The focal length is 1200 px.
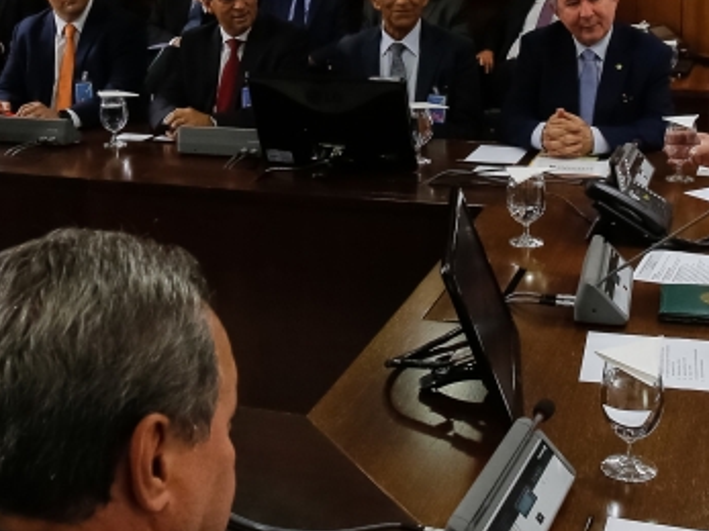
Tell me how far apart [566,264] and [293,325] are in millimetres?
1168

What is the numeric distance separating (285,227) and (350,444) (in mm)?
1797

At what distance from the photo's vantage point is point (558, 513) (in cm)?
148

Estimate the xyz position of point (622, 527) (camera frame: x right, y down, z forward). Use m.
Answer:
(0.33, 0.32, 1.43)

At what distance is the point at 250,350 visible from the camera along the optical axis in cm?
362

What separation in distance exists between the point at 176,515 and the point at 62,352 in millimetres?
151

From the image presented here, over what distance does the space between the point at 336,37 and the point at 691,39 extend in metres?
2.04

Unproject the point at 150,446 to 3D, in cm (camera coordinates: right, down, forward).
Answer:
(-15, 13, 89)

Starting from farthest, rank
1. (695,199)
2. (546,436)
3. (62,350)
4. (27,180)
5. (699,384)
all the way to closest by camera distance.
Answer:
(27,180)
(695,199)
(699,384)
(546,436)
(62,350)

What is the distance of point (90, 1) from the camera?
5.19m

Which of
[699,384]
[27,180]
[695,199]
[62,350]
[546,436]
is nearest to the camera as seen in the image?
[62,350]

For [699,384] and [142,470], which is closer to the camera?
[142,470]

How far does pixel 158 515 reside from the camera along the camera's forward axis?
2.97 ft

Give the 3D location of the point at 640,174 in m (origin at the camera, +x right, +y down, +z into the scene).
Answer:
(0.75, -0.24, 3.12)

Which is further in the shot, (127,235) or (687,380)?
(687,380)

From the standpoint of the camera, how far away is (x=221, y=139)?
4004 mm

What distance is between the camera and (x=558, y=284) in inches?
97.4

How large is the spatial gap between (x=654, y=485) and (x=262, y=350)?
7.16 feet

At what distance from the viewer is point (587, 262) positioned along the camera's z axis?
234 centimetres

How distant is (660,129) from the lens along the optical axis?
3910 mm

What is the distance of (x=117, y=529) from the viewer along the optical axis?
2.91ft

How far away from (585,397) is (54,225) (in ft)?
7.40

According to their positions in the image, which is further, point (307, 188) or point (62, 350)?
point (307, 188)
